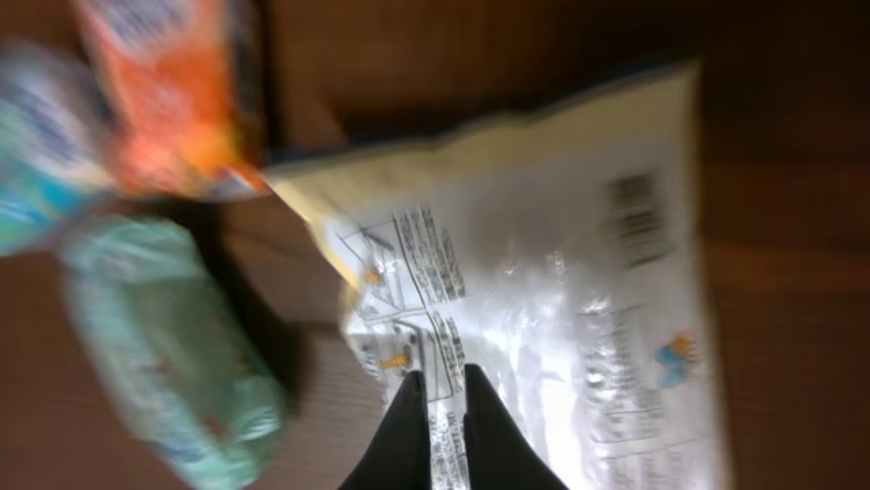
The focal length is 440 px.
**What vertical jog, in the gripper frame, puts the fingertips in line with the orange packet located at (170, 45)?**
up 7.0 centimeters

**distance from fingertips to the green packet located at (192, 385)?**
10.9 centimeters

**find the forward offset of the orange packet located at (170, 45) from the fingertips along the gripper's axis**
8.8 centimeters

**Tell me which way, left or right, the TCP should go for the orange packet located at (170, 45).**
left

